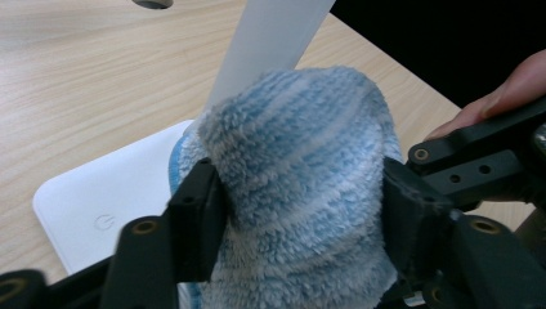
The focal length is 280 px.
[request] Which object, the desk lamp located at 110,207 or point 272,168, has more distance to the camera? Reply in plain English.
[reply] Depth comparison of the desk lamp located at 110,207 and point 272,168: the farther is the desk lamp located at 110,207.
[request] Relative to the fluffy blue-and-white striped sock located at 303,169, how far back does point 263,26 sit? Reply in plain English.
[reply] The additional distance from the camera to point 263,26, beyond the fluffy blue-and-white striped sock located at 303,169, is 2.1 inches.
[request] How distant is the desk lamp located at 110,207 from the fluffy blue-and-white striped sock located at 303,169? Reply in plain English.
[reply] Measured point to point, the fluffy blue-and-white striped sock located at 303,169 and the desk lamp located at 110,207 are 5.7 inches apart.
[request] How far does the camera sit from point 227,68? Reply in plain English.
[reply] The camera sees point 227,68 at a depth of 6.1 inches.
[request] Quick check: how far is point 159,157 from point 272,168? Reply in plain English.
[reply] The distance of point 159,157 from point 272,168 is about 5.6 inches.
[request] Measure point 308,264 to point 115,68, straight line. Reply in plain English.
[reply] Between point 308,264 and point 115,68, the distance is 10.1 inches.
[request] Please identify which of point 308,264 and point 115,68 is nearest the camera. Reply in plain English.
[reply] Checking point 308,264 against point 115,68, the one with less depth is point 308,264.
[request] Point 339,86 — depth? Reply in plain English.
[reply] The range from the camera to point 339,86 is 3.6 inches.
